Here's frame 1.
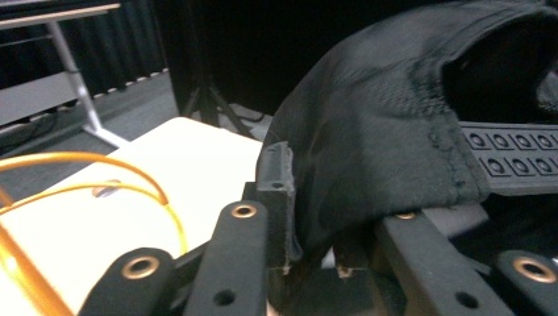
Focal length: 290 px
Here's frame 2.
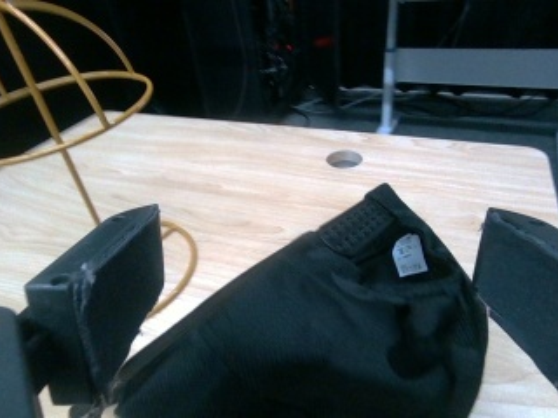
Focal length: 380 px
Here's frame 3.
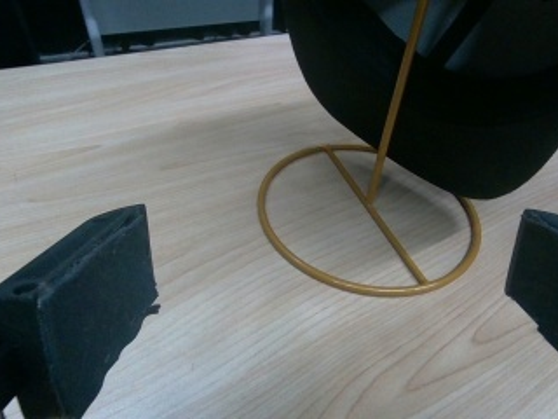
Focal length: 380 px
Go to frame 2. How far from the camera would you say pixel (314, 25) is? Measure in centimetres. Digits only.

189.7

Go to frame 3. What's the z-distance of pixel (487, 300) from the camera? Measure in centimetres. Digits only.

21.8

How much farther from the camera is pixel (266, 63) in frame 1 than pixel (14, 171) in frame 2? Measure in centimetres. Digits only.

90.1

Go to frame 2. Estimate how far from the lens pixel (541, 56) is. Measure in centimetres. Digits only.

144.9

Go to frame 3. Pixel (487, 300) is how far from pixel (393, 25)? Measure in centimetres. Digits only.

18.9

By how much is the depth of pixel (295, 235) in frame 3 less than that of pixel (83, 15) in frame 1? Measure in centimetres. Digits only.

85.5

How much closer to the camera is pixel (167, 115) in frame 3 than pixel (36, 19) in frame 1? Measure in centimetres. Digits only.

60.5

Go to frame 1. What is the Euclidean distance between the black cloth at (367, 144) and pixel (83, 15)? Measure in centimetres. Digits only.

141.0

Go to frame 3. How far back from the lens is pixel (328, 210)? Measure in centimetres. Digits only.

27.2

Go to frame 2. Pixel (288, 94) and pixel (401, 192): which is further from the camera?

pixel (288, 94)

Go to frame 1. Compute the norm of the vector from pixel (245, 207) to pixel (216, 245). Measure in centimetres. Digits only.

1.6

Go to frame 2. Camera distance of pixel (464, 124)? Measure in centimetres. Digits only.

183.0

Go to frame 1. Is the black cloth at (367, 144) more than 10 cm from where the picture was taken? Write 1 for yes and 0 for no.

0

